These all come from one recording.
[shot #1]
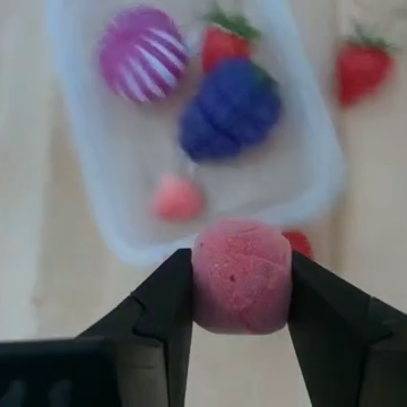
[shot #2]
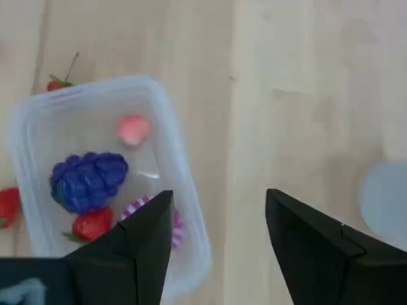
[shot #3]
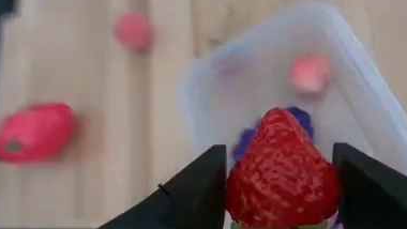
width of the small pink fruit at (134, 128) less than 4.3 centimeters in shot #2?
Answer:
Yes
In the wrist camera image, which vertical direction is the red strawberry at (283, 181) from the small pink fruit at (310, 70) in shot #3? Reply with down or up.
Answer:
Down
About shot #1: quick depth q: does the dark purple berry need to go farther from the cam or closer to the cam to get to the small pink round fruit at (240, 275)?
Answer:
Closer
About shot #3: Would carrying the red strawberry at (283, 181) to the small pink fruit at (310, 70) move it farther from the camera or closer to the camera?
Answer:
Farther
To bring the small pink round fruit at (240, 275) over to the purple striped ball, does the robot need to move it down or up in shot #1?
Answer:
Up
